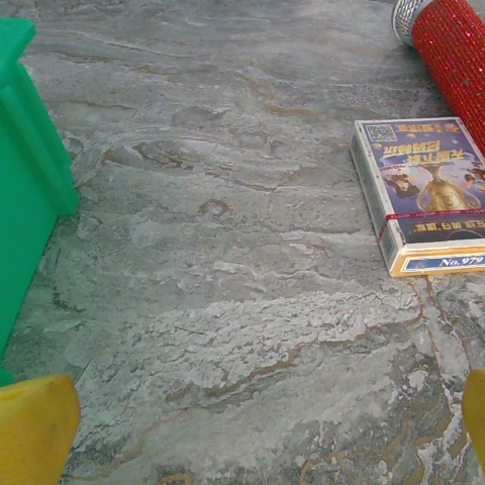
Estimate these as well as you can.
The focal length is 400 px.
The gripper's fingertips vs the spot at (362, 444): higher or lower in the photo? higher
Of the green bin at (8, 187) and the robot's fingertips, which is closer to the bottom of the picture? the robot's fingertips
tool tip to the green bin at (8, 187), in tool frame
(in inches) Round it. left: 4 in, then up: 1 in, then forward: 3 in
